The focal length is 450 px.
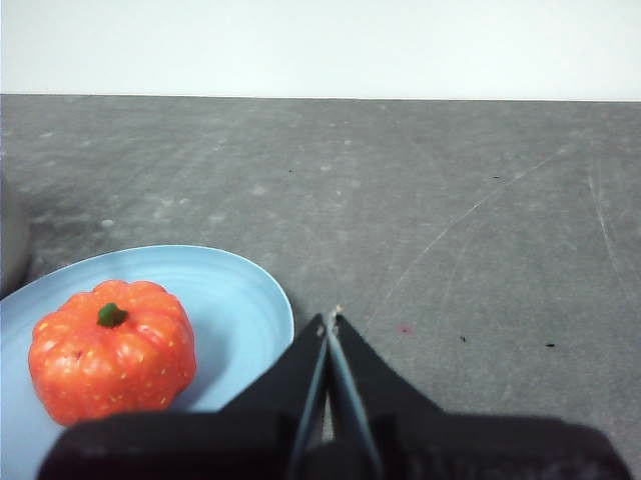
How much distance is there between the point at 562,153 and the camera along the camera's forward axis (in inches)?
20.69

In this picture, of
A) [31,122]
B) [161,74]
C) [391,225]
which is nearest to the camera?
[391,225]

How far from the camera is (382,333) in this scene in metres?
0.295

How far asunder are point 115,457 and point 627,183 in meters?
0.528

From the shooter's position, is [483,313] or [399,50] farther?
[399,50]

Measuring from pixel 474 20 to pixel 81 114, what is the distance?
611mm

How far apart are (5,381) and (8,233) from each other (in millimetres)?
100

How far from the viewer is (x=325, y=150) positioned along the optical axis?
1.827ft

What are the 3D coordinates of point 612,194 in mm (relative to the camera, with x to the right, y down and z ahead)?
(275, -43, 440)

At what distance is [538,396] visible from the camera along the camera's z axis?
252mm

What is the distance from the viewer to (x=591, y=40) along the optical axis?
25.58 inches

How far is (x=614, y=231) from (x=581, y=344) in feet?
0.503

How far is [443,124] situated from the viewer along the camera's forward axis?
62.2 centimetres

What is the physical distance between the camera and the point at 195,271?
1.106 feet

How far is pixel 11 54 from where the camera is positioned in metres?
0.787

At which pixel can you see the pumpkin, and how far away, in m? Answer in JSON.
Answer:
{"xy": [109, 350], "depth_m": 0.214}

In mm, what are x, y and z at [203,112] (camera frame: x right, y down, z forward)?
(-193, -196, 701)

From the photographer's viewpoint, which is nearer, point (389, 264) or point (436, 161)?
point (389, 264)

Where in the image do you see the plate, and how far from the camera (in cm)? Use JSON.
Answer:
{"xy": [240, 299], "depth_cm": 31.7}
